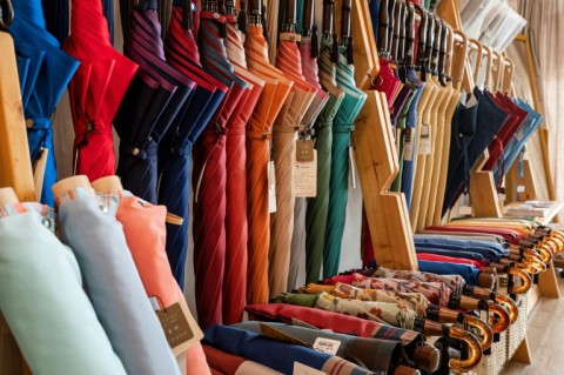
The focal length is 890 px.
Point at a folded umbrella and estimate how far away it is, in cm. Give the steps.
Position in the image: (342, 149)
Edges: (330, 274), (349, 4)
Apparent span = √((349 - 330)² + (274 - 4)²) = 271 px
True span ≈ 65.6 cm
Depth = focal length · true span / apparent span = 890 · 65.6 / 271 = 215.4 cm
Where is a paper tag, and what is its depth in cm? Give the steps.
Position in the image: (272, 187)
Edges: (272, 161), (272, 212)
Apparent span = 212 - 161 = 51 px
True span ≈ 10.8 cm
Depth = focal length · true span / apparent span = 890 · 10.8 / 51 = 188.5 cm
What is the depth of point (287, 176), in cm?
197.0
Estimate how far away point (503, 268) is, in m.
2.288
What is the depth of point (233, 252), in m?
1.833
